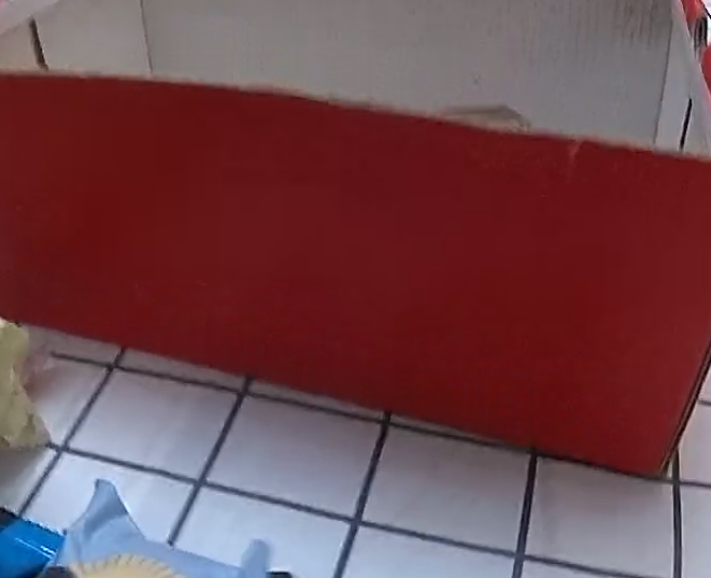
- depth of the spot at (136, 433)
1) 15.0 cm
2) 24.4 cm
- 2) 24.4 cm
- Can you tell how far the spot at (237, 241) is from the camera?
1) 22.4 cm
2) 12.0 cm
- 1) 22.4 cm
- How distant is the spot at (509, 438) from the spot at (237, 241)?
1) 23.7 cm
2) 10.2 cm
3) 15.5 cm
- 2) 10.2 cm
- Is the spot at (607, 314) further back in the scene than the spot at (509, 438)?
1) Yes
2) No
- 2) No
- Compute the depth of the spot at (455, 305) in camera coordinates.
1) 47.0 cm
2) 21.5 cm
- 2) 21.5 cm
